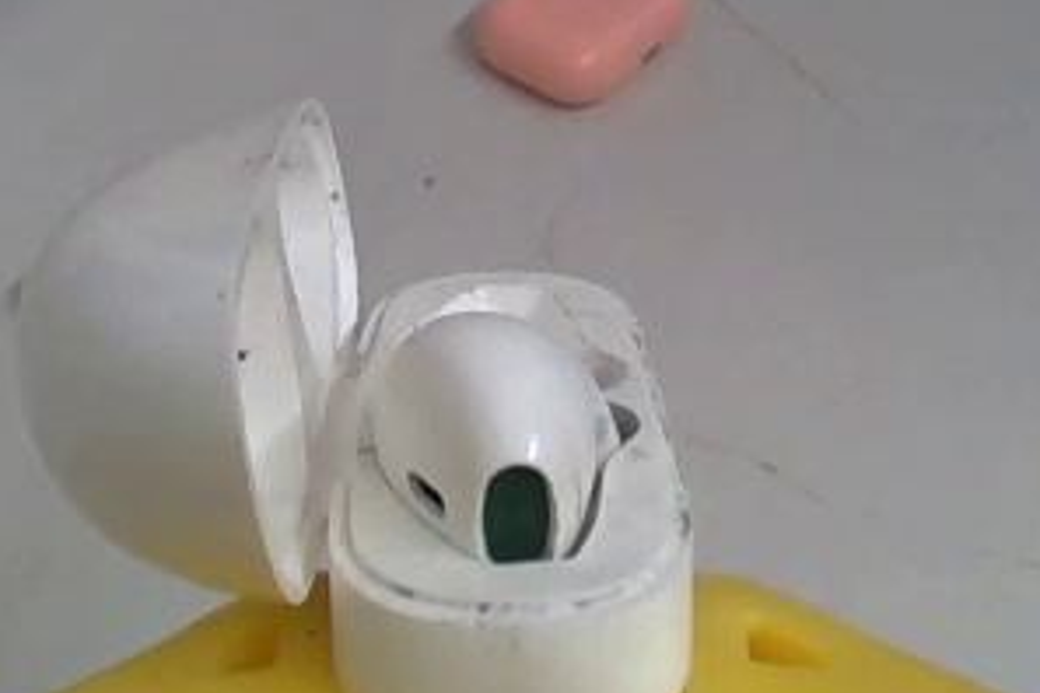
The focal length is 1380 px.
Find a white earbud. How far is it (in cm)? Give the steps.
Location: (491, 432)
Edges: (389, 364), (593, 500)
Apparent span = √((593 − 389)² + (500 − 364)²) = 245 px
True span ≈ 1.3 cm
Depth = focal length × true span / apparent span = 1380 × 1.3 / 245 = 7.3 cm
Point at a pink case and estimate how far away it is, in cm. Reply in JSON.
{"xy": [593, 12], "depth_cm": 37.9}
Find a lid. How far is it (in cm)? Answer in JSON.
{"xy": [190, 309], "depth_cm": 7.1}
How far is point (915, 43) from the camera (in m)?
0.409
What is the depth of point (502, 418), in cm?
7.2
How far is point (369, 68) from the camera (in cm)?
38.3
